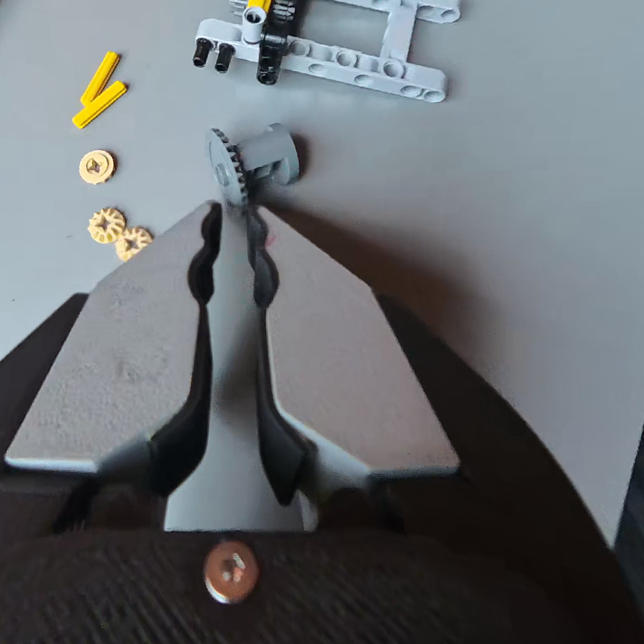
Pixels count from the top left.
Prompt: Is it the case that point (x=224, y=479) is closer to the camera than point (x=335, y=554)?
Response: no

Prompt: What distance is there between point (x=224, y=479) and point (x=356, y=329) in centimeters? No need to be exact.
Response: roughly 8 cm

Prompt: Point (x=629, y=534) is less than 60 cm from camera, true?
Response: yes

